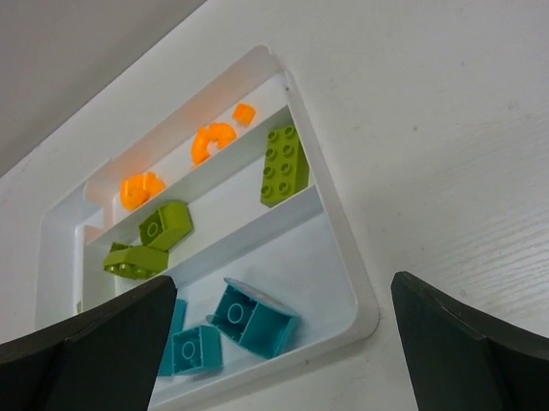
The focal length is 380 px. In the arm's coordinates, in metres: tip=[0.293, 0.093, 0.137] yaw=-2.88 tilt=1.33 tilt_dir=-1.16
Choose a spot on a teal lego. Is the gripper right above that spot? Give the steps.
Teal lego: pixel (255, 317)
Where the gripper would land: (389, 324)
Gap right in the image ≈ -0.075 m
Gap up in the image ≈ 0.007 m
Image right, in the arm's axes = (cos(yaw), sin(yaw)) = (cos(-2.88), sin(-2.88)) = (-0.966, -0.259)
Image up, in the arm's axes = (-sin(yaw), cos(yaw)) = (0.259, -0.966)
Move = gap right × image right + gap up × image up = -0.075 × (-0.966, -0.259) + 0.007 × (0.259, -0.966) = (0.074, 0.013) m
Target = tip + move = (0.293, 0.093) + (0.074, 0.013) = (0.367, 0.106) m
Length of the move = √(0.074² + 0.013²) = 0.075 m
Lined up (within 0.02 m)? 0.075 ≥ 0.02, so no
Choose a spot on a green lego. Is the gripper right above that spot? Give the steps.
Green lego: pixel (285, 165)
Where the gripper would land: (389, 324)
Gap right in the image ≈ -0.059 m
Gap up in the image ≈ 0.124 m
Image right, in the arm's axes = (cos(yaw), sin(yaw)) = (cos(-2.88), sin(-2.88)) = (-0.966, -0.259)
Image up, in the arm's axes = (-sin(yaw), cos(yaw)) = (0.259, -0.966)
Move = gap right × image right + gap up × image up = -0.059 × (-0.966, -0.259) + 0.124 × (0.259, -0.966) = (0.089, -0.105) m
Target = tip + move = (0.293, 0.093) + (0.089, -0.105) = (0.382, -0.012) m
Length of the move = √(0.089² + (-0.105)²) = 0.138 m
Lined up (within 0.02 m)? 0.138 ≥ 0.02, so no
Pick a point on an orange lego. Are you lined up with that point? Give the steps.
Orange lego: pixel (212, 142)
Where the gripper would land: (389, 324)
Gap right in the image ≈ -0.155 m
Gap up in the image ≈ 0.195 m
Image right, in the arm's axes = (cos(yaw), sin(yaw)) = (cos(-2.88), sin(-2.88)) = (-0.966, -0.259)
Image up, in the arm's axes = (-sin(yaw), cos(yaw)) = (0.259, -0.966)
Move = gap right × image right + gap up × image up = -0.155 × (-0.966, -0.259) + 0.195 × (0.259, -0.966) = (0.200, -0.148) m
Target = tip + move = (0.293, 0.093) + (0.200, -0.148) = (0.493, -0.055) m
Length of the move = √(0.200² + (-0.148)²) = 0.249 m
Lined up (within 0.02 m)? 0.249 ≥ 0.02, so no
